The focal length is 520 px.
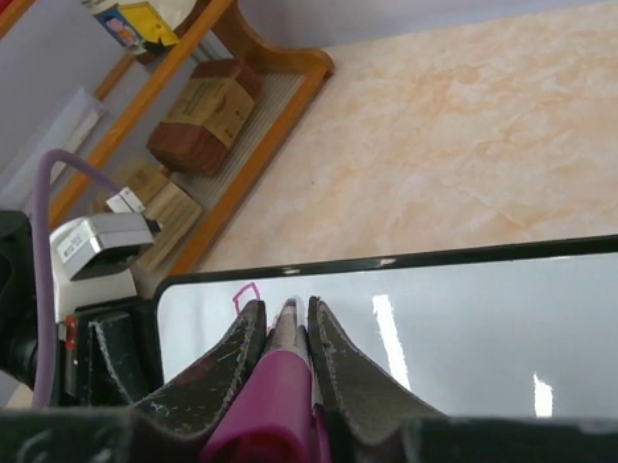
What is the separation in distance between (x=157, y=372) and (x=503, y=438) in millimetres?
304

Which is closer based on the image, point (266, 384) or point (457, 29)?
point (266, 384)

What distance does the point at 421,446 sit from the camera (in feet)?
0.110

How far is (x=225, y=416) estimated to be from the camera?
0.072 m

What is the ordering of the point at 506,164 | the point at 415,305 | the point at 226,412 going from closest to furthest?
the point at 226,412 < the point at 415,305 < the point at 506,164

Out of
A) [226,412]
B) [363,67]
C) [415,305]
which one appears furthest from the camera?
[363,67]

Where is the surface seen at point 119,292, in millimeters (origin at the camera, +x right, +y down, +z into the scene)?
(-122, 39, 331)

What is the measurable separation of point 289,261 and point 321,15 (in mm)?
365

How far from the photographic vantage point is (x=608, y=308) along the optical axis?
16.3 centimetres

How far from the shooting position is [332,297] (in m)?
0.229

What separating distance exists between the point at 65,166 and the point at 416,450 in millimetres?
613

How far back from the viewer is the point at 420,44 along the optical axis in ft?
1.994

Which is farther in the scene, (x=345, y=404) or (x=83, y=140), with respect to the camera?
(x=83, y=140)

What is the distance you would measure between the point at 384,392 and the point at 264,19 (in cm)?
74.2

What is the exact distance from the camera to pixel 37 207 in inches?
9.62

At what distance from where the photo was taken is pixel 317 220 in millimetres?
539

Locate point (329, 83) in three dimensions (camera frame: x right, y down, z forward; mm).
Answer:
(26, -188, 664)

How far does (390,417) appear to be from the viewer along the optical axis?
0.242 feet

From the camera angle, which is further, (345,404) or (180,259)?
(180,259)

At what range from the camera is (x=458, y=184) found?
18.27 inches

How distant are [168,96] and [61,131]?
0.672 ft

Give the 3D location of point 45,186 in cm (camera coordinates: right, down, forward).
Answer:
(-13.1, -2.2, 25.4)

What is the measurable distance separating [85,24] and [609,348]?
30.73 inches
